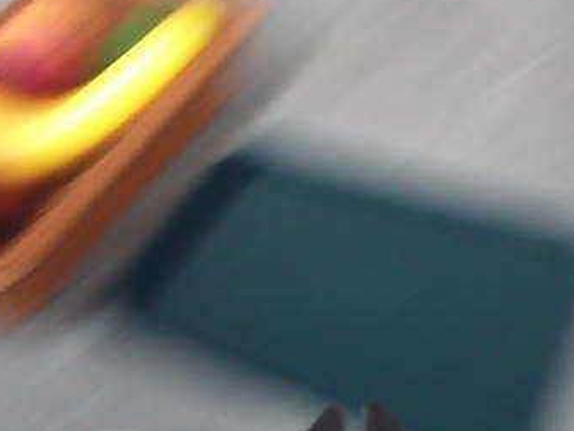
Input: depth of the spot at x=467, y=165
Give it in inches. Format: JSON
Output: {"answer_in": 19.3}
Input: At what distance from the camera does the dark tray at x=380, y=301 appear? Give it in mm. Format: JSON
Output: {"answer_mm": 429}
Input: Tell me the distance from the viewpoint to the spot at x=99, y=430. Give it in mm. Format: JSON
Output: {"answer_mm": 414}
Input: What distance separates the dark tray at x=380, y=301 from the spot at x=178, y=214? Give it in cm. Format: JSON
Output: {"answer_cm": 15.3}
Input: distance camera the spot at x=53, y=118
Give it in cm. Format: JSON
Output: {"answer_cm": 51.7}
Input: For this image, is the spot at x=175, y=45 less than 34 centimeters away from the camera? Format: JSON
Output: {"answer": false}
